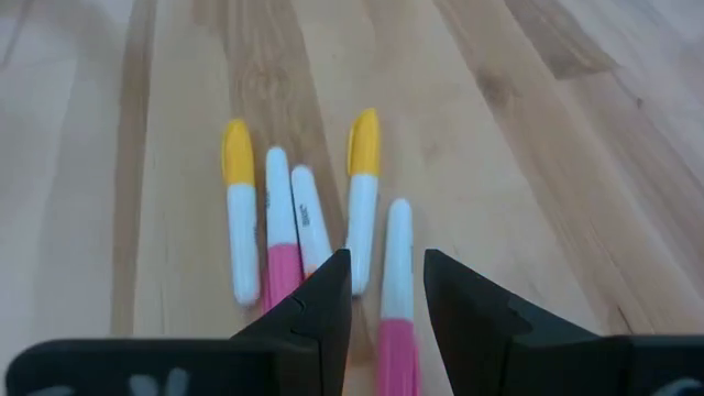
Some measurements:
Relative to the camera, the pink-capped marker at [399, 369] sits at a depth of 12 cm.
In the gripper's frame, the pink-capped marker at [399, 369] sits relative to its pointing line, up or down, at 4 cm down.
